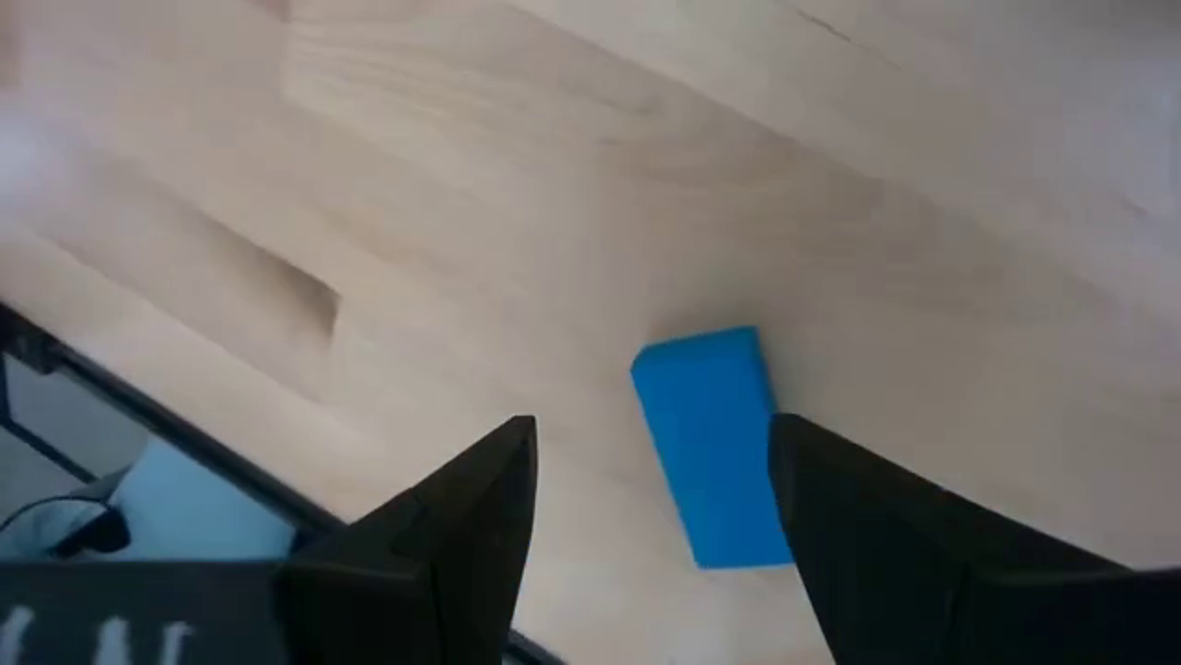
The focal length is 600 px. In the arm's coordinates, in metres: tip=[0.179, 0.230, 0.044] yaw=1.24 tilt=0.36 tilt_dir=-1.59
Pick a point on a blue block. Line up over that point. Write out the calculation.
Blue block: pixel (713, 444)
Spot straight below the gripper: (684, 359)
Error right in the picture ≈ 0.009 m
Error up in the picture ≈ -0.019 m
Picture right, in the arm's axes = (cos(yaw), sin(yaw)) = (cos(1.24), sin(1.24)) = (0.325, 0.946)
Picture up, in the arm's axes = (-sin(yaw), cos(yaw)) = (-0.946, 0.325)
Move = error right × picture right + error up × picture up = 0.009 × (0.325, 0.946) + (-0.019) × (-0.946, 0.325) = (0.021, 0.002) m
Goal = tip + move = (0.179, 0.230) + (0.021, 0.002) = (0.200, 0.232) m
Length of the move = √(0.021² + 0.002²) = 0.021 m
Lined up to begin with (within 0.02 m)? 0.021 ≥ 0.02, so no
